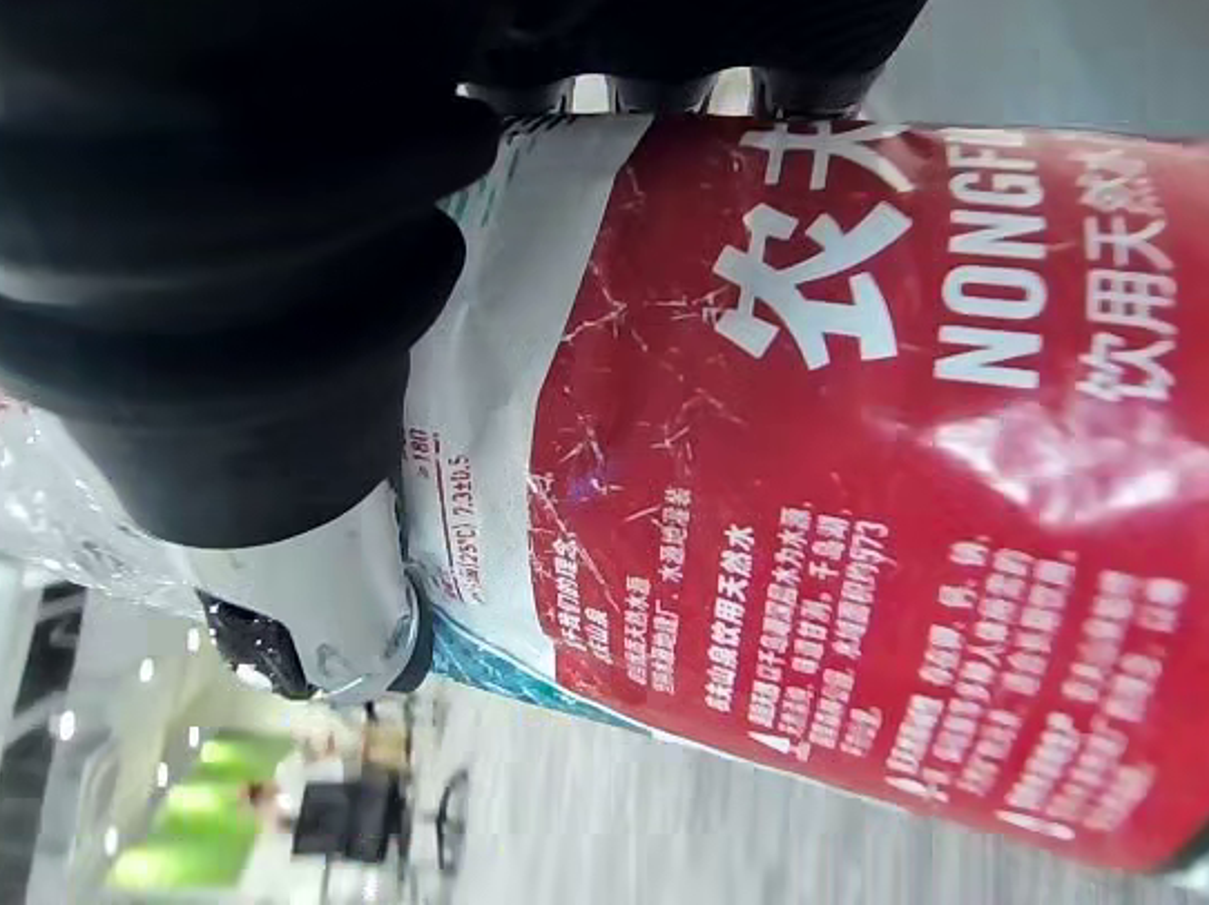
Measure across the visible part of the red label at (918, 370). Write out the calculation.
Real span ≈ 6.7 cm
Endpoints: (899, 801), (930, 133)
Apparent span = √((930 − 899)² + (801 − 133)²) = 669 px
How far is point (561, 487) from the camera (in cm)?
6.7
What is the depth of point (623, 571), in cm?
6.7
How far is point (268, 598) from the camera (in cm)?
6.9
